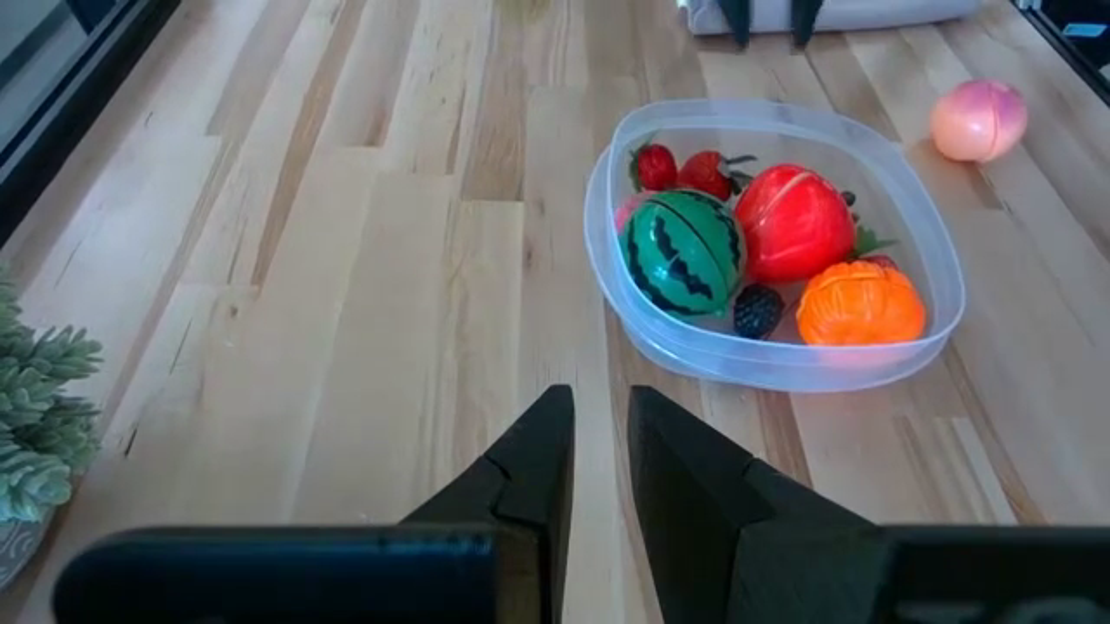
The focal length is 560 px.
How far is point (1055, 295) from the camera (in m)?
0.317
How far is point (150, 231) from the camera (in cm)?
30.4
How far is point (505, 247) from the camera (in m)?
0.314
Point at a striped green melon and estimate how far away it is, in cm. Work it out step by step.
Position in the image: (680, 236)
Opposite edges: (683, 191), (683, 316)
Apparent size = 316 - 191 = 125 px
Real size ≈ 5.5 cm
Distance from the camera = focal length × real size / apparent size = 560 × 5.5 / 125 = 24.6 cm
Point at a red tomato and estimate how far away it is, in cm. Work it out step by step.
Position in the image: (791, 208)
Opposite edges: (783, 164), (807, 278)
Apparent size = √((807 - 783)² + (278 - 164)²) = 116 px
Real size ≈ 5.5 cm
Distance from the camera = focal length × real size / apparent size = 560 × 5.5 / 116 = 26.6 cm
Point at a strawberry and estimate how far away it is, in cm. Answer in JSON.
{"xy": [652, 170], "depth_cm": 31.0}
